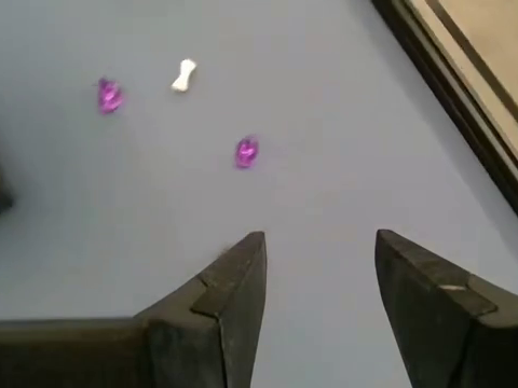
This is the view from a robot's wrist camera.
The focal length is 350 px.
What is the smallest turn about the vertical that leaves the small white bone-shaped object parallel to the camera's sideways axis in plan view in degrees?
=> 76
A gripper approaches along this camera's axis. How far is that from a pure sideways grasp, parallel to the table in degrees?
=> 68
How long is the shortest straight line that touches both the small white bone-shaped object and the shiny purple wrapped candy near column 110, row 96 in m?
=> 0.034
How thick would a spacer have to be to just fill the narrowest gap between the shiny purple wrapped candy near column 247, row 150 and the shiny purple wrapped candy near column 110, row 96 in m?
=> 0.084
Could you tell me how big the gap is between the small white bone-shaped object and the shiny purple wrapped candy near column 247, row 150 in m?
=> 0.054
